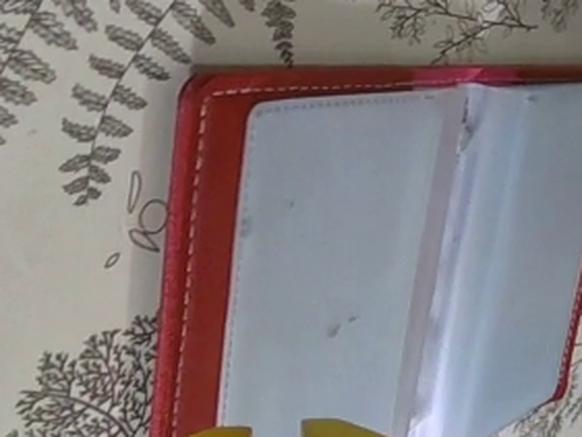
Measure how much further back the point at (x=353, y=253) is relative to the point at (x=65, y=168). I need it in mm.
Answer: Measured from the camera, the point at (x=353, y=253) sits behind the point at (x=65, y=168) by 40 millimetres.
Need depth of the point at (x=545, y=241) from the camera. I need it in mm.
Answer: Relative to the camera, the point at (x=545, y=241) sits at a depth of 214 millimetres.
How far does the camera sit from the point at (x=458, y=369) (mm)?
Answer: Looking through the camera, the point at (x=458, y=369) is about 203 millimetres away.
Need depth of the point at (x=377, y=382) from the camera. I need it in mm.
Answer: As far as I can tell, the point at (x=377, y=382) is 184 millimetres from the camera.
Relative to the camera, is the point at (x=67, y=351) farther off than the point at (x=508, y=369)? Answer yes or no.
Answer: no
